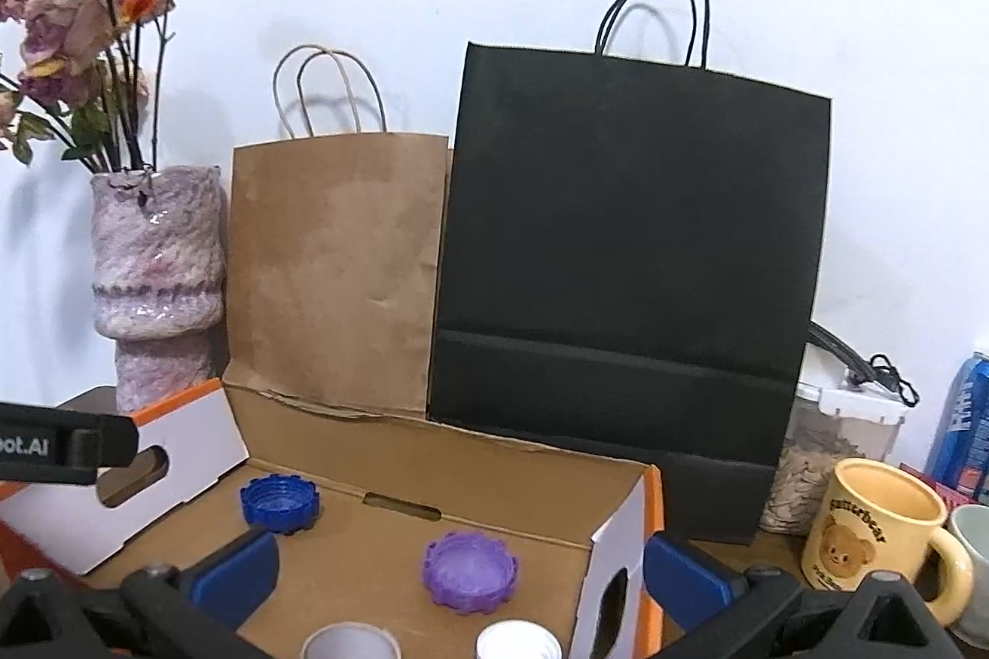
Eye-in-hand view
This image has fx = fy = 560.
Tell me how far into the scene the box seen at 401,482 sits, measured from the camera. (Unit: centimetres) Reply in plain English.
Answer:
Seen from the camera, the box seen at 401,482 lies at a depth of 39.5 centimetres.
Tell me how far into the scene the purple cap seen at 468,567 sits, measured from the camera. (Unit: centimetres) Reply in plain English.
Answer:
Seen from the camera, the purple cap seen at 468,567 lies at a depth of 30.7 centimetres.
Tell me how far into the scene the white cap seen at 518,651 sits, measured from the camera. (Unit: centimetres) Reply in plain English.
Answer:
Seen from the camera, the white cap seen at 518,651 lies at a depth of 25.2 centimetres.
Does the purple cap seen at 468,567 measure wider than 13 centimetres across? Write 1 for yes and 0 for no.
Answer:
0
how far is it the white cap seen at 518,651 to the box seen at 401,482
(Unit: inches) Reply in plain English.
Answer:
Measured in 3D, the distance from the white cap seen at 518,651 to the box seen at 401,482 is 6.8 inches.
